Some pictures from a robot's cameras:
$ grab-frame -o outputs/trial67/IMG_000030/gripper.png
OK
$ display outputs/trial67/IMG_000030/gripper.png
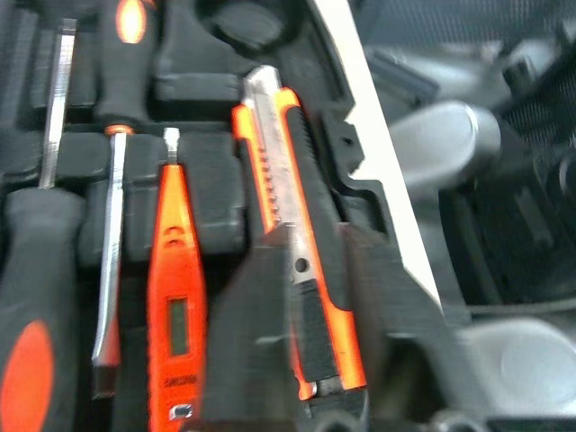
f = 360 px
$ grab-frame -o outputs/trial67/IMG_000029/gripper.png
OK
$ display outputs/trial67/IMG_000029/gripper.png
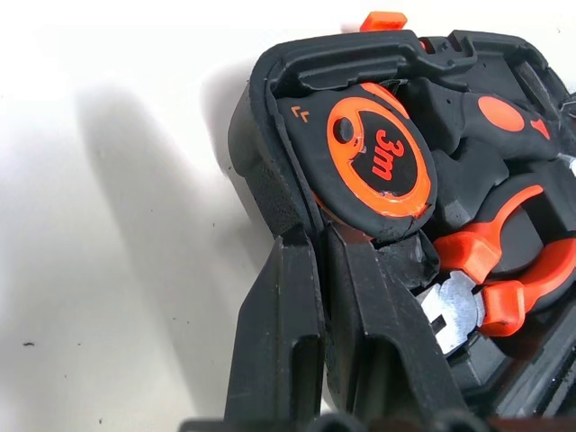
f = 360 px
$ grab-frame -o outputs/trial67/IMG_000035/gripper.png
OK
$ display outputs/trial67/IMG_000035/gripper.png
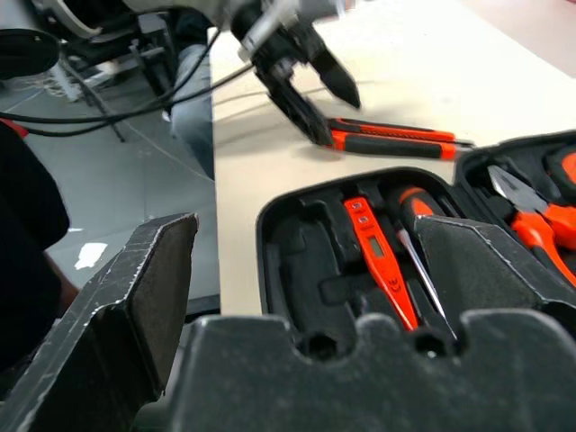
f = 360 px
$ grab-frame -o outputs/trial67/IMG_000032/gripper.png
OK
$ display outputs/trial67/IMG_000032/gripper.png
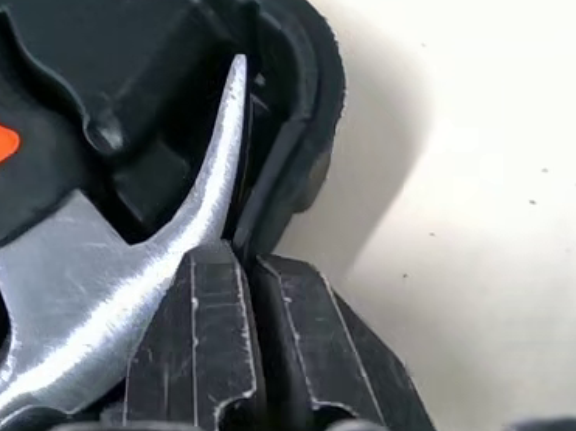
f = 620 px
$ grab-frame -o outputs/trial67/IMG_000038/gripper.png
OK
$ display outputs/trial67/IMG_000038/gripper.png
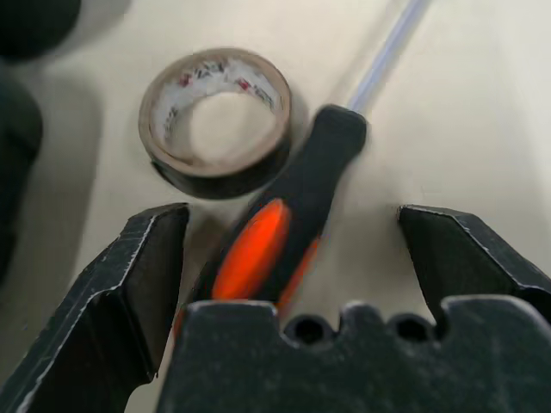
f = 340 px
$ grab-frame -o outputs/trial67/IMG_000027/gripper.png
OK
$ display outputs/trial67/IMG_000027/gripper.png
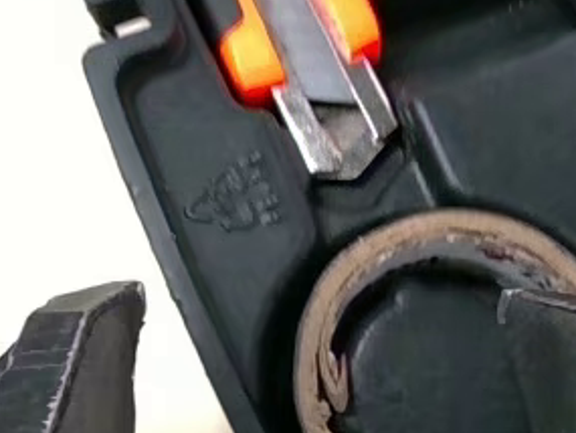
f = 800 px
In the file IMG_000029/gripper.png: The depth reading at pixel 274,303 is 0.066 meters.
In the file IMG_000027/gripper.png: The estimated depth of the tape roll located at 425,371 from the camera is 0.126 meters.
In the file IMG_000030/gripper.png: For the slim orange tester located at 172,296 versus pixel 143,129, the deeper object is pixel 143,129.
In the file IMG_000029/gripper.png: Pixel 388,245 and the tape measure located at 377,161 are 0.027 meters apart.
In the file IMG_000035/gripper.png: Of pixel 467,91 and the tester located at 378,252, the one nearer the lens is the tester located at 378,252.
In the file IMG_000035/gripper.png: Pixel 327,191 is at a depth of 0.265 meters.
